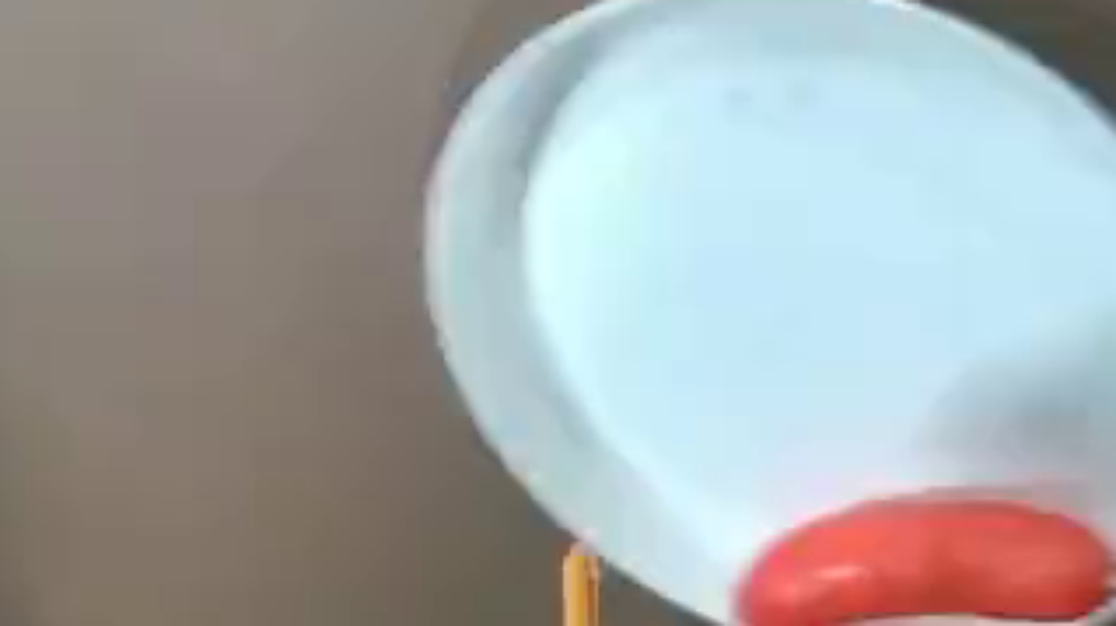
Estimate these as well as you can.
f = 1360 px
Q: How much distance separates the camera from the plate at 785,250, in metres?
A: 0.303 metres
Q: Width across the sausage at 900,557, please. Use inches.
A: 1.0 inches
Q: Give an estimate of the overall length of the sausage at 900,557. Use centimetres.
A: 8.8 centimetres
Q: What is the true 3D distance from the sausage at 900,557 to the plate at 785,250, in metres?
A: 0.076 metres
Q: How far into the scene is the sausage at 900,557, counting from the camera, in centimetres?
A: 31.3 centimetres
